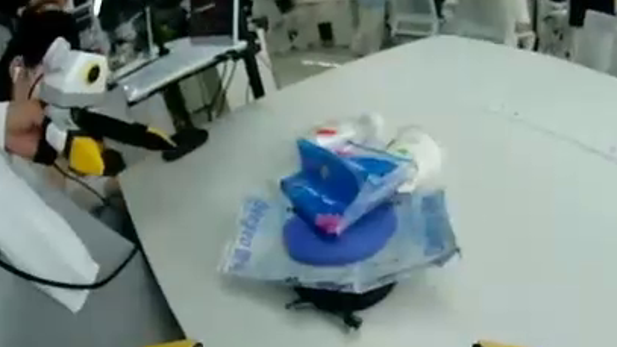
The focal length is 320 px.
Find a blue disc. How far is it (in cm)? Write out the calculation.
Location: (310, 249)
Edges: (286, 245), (394, 230)
Size in the image = √((394 − 286)² + (245 − 230)²) = 109 px
True size ≈ 10.1 cm
Distance = focal length × true size / size in the image = 320 × 10.1 / 109 = 29.7 cm
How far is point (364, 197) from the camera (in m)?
0.276
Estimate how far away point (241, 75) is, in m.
1.957
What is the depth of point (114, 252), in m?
0.334
